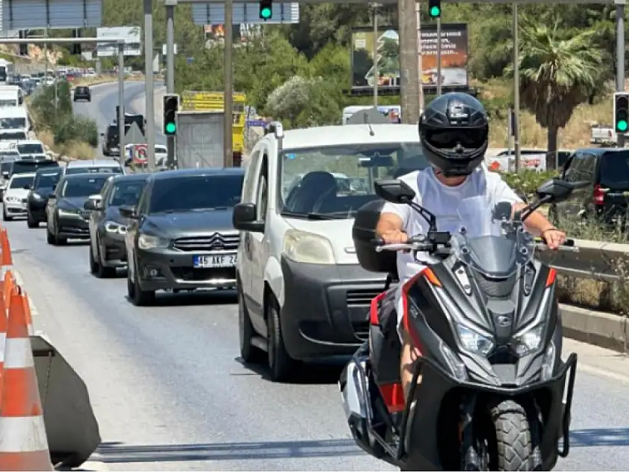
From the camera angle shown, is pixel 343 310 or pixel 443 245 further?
pixel 343 310

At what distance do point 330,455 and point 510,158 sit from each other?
53.5 meters

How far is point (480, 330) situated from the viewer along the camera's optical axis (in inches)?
236

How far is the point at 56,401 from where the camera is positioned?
8.15 m

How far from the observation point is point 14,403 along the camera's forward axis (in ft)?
22.5

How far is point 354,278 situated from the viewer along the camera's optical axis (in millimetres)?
11651

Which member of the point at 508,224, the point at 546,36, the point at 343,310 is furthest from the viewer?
the point at 546,36

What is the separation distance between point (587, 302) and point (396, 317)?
8567 mm

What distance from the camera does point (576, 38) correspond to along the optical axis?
6344 cm

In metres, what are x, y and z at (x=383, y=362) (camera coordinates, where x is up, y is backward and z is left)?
(-0.53, -6.73, -0.29)

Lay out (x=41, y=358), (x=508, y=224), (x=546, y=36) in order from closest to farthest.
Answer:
1. (x=508, y=224)
2. (x=41, y=358)
3. (x=546, y=36)

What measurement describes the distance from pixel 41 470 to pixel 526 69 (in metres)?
58.5

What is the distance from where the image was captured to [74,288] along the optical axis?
74.9 ft

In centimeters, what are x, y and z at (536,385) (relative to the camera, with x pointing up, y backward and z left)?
(-55, -594, -82)

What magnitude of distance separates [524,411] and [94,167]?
36.2 metres

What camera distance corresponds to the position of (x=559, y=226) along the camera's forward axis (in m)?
18.6

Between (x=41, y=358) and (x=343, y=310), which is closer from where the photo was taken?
(x=41, y=358)

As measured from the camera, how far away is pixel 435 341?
612cm

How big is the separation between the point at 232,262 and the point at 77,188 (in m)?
17.1

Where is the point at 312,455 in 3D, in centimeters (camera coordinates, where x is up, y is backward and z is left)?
(-123, -898, 1)

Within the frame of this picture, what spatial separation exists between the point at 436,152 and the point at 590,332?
25.5 feet

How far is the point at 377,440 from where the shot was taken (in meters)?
6.69

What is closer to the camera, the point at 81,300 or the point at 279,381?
the point at 279,381
